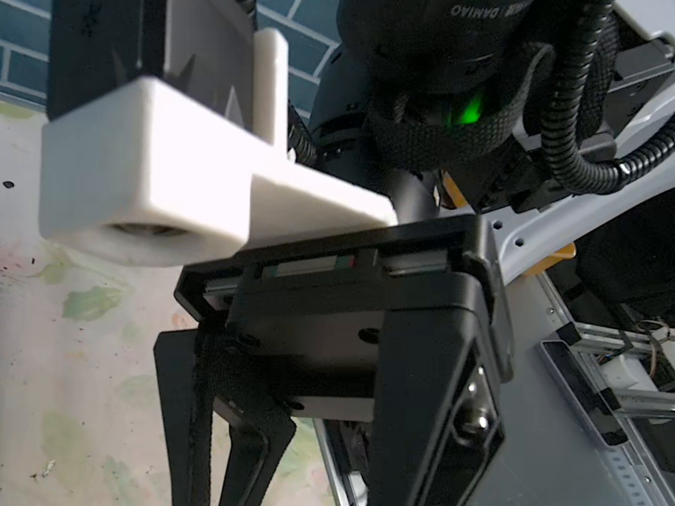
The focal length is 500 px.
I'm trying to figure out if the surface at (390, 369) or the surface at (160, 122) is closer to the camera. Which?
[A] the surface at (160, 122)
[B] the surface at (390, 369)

[A]

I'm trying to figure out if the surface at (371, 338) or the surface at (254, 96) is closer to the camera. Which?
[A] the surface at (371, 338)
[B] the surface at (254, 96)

[B]

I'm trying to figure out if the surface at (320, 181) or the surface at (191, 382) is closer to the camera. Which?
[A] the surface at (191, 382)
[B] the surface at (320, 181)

[B]

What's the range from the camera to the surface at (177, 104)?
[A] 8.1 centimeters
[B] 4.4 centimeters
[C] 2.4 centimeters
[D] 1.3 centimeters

[A]

